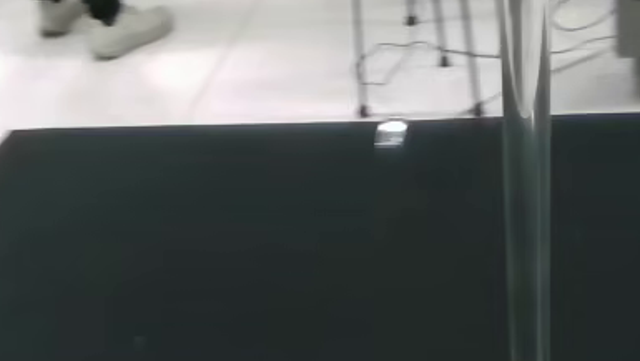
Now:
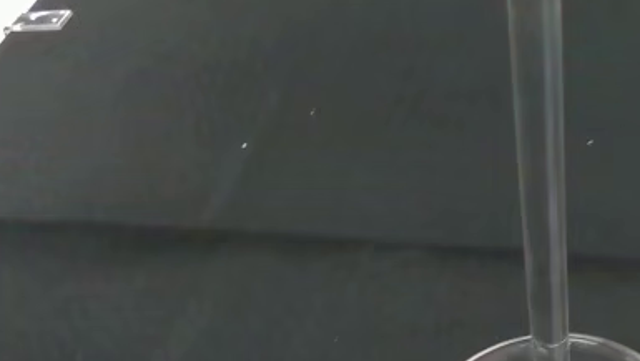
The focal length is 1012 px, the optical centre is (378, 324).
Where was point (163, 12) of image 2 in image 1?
[59, 226]
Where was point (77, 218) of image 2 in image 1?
out of view
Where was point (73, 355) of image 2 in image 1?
out of view
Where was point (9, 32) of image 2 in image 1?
out of view
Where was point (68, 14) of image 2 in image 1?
out of view
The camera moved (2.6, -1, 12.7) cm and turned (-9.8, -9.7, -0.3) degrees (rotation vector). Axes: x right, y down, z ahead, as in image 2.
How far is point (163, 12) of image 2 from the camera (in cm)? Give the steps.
In image 1: (59, 226)
Lens distortion: small
Corrected for the turn = (59, 226) rotated by (9.8, 9.7, 0.3) degrees = (234, 52)
Shift in x = 234 - 163 = 71 px
Pixels from centre = 234 - 378 = -144 px
Depth = (focal length * move right - pixels from centre * move ahead) / shift = (1012 * 2.6 - (-144) * 12.7) / 71 = (2631.2 - (-1828.8)) / 71 = 4460 / 71 = 62.8 cm
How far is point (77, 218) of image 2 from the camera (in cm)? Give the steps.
In image 1: out of view, so can't triangulate
Depth ~ 51.5 cm
